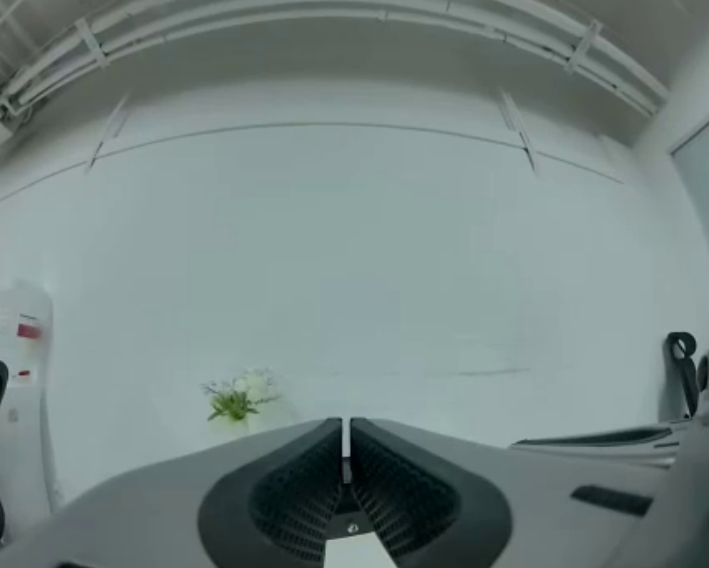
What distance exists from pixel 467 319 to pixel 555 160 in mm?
1112

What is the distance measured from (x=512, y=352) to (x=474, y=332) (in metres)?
0.16

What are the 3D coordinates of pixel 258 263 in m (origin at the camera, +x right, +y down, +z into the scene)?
(-0.322, -0.072, 0.806)

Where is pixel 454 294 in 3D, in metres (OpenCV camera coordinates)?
(0.336, 0.034, 0.814)

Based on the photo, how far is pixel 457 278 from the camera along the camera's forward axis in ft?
2.74

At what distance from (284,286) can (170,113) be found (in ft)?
4.12

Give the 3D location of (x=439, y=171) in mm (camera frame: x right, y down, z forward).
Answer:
(350, -467, 978)

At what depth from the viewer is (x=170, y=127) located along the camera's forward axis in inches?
39.70

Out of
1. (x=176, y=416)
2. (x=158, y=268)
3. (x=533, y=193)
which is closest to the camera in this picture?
(x=176, y=416)

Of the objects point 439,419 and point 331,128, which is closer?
point 439,419

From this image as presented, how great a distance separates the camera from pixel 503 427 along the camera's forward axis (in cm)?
68.4

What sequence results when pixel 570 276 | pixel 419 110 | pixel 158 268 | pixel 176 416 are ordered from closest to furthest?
pixel 176 416
pixel 158 268
pixel 570 276
pixel 419 110

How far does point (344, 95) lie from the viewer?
3.642 ft

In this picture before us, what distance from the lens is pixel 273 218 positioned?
86.1 cm

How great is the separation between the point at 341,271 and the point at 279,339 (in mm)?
292

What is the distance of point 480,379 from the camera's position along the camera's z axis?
73.1 cm

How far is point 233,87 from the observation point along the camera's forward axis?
1117mm

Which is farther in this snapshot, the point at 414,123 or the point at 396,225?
the point at 414,123

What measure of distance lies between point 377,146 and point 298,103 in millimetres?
480

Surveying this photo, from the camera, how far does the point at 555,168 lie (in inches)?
42.14

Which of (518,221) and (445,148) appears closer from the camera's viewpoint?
(518,221)

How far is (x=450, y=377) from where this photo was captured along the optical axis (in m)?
0.73

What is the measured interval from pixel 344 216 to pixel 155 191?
2.740 ft
